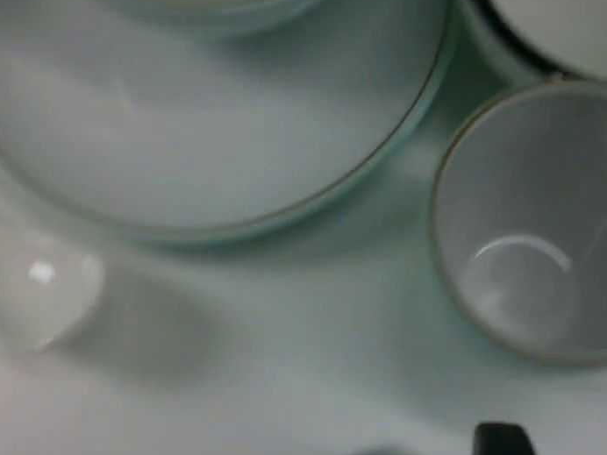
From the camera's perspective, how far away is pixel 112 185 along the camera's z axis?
282 mm

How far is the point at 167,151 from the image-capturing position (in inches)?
11.23

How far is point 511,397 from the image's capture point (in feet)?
0.819

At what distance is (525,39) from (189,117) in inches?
4.67

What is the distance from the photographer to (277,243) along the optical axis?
0.277 meters

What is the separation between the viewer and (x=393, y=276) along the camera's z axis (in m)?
0.268

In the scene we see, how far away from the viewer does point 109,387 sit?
0.888 feet

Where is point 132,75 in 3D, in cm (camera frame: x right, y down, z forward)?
(-6.0, -5.4, 29.7)

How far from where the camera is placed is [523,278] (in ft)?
0.856

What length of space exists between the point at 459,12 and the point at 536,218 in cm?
7.7

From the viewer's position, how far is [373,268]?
0.885ft

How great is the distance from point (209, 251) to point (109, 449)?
0.073 metres

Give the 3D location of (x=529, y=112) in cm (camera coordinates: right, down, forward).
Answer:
(6.0, -3.1, 21.0)

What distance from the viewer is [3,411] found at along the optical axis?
0.896ft

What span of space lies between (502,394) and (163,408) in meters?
0.111

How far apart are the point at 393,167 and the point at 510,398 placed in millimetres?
90

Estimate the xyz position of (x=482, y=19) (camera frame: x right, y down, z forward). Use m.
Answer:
(0.055, -0.064, 0.244)

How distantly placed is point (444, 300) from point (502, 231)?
0.031m
